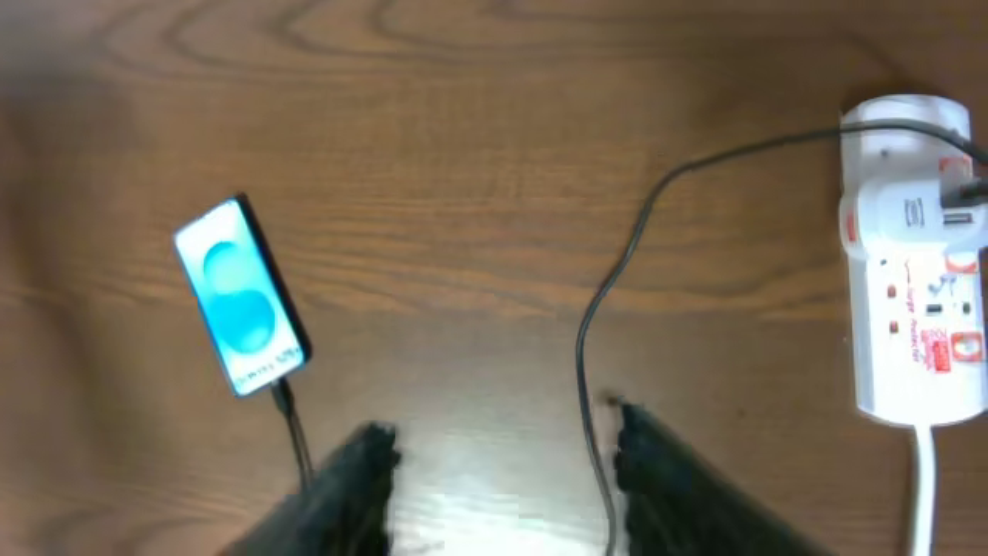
Tell me the sideways offset of the white adapter seen at [914, 240] relative to the end effector. 23.5 centimeters right
By how much should the gripper move forward to bring its tips level with the white adapter seen at [914, 240]? 19.0 centimeters
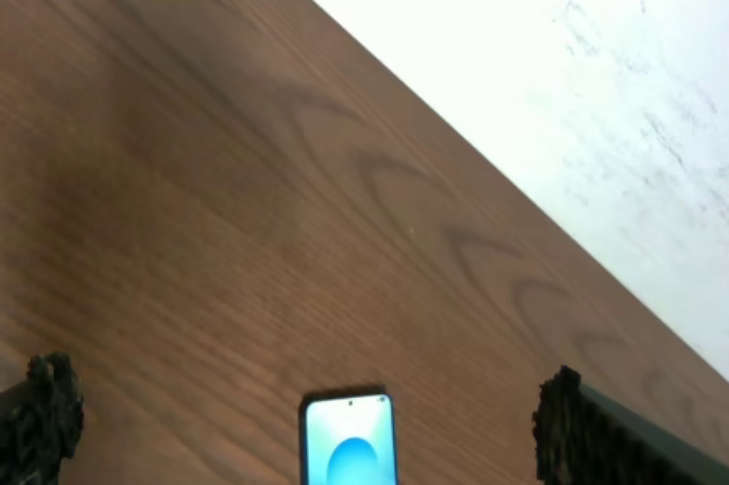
Tell me the sideways offset of the phone relative to the end effector. 2.8 centimeters right
By how much should the gripper move forward to bring its tips level with the phone? 17.7 centimeters
